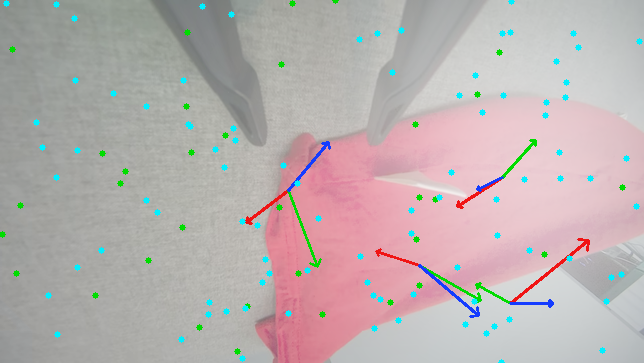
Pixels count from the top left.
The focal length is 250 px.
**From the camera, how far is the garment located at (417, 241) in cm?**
15.6

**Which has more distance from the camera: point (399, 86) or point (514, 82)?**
point (514, 82)

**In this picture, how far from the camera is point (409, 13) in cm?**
6.4

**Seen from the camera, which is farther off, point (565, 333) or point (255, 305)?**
point (565, 333)

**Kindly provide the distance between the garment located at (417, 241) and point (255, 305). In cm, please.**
11.9

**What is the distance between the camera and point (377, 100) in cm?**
8.9

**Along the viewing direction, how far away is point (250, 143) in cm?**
9.5

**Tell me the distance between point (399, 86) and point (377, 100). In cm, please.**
1.4

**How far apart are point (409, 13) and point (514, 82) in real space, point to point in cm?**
11.7

